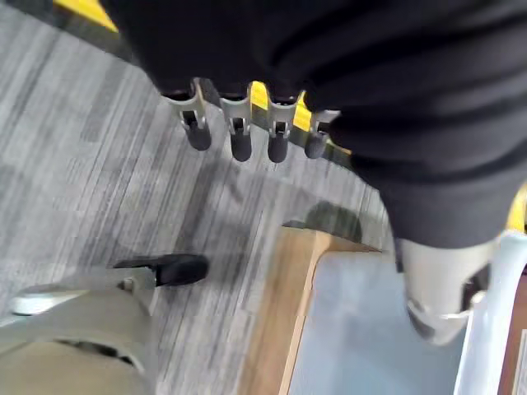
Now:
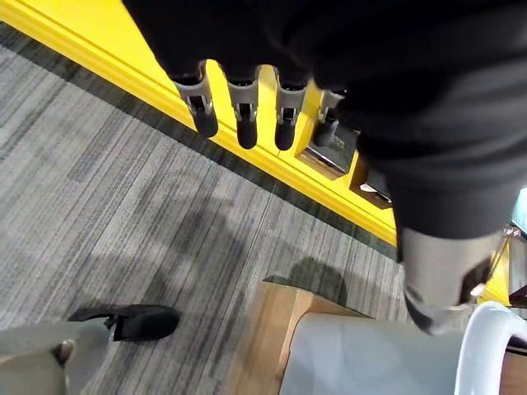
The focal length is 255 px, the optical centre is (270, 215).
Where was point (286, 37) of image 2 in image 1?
on the gripper
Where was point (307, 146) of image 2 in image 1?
hidden
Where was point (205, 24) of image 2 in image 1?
on the gripper
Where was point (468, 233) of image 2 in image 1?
on the gripper
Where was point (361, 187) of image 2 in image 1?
hidden
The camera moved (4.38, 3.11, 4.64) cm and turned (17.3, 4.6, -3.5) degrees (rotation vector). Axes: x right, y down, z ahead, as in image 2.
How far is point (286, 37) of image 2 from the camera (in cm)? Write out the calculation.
Same point in image 1: it moves with the camera, so can't triangulate
Estimated depth ≈ 5.8 cm
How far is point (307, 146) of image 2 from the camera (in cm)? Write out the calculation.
Same point in image 1: hidden, so can't triangulate
Estimated depth ≈ 44.7 cm
